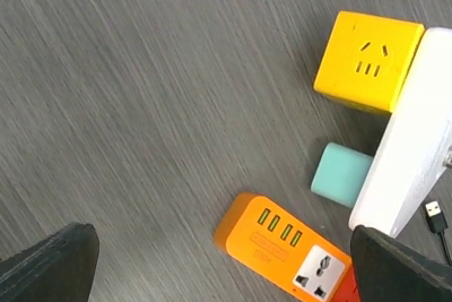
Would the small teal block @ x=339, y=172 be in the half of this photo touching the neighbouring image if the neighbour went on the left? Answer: no
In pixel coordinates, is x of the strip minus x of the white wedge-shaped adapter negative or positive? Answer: negative
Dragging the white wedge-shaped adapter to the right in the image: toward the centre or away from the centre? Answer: away from the centre
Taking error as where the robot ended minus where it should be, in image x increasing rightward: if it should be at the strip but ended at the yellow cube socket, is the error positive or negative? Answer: positive
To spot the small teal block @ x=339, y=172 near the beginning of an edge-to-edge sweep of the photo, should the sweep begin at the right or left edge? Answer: right
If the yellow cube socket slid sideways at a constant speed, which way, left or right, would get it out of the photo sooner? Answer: right
